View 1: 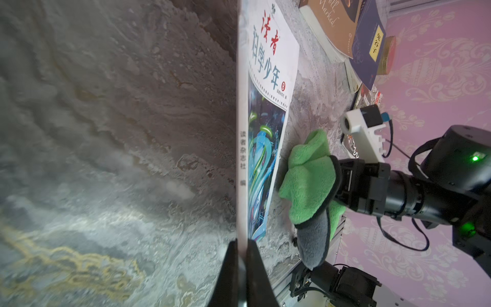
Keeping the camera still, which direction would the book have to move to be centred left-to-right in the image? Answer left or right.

Left.

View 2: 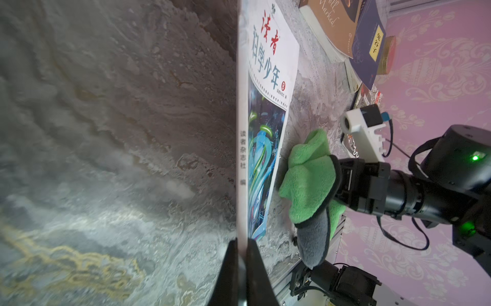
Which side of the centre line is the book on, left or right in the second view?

Right.

